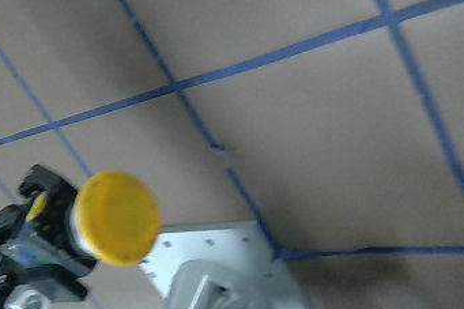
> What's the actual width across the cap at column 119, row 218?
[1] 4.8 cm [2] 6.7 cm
1
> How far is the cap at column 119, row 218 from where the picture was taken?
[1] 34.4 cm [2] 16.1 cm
1
